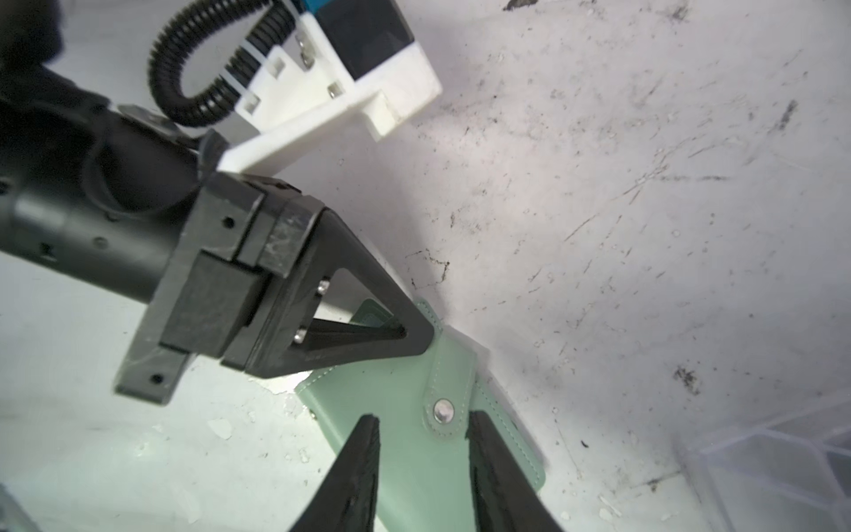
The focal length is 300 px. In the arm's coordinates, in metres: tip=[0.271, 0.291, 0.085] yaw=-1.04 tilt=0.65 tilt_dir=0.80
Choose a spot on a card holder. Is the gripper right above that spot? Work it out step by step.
Card holder: at (395, 391)
Spot straight below the gripper: (445, 383)
Offset right in the image ≈ -0.025 m
Offset up in the image ≈ -0.003 m
Image right, in the arm's axes = (cos(yaw), sin(yaw)) = (cos(-1.04), sin(-1.04)) = (0.506, -0.862)
Image up, in the arm's axes = (-sin(yaw), cos(yaw)) = (0.862, 0.506)
Move = offset right · image right + offset up · image up = -0.025 · (0.506, -0.862) + (-0.003) · (0.862, 0.506) = (-0.015, 0.020) m
Goal = tip + move = (0.271, 0.291) + (-0.015, 0.020) = (0.256, 0.311) m
Distance to move = √((-0.015)² + 0.020²) = 0.025 m
Lined up (within 0.02 m)? 0.025 ≥ 0.02, so no
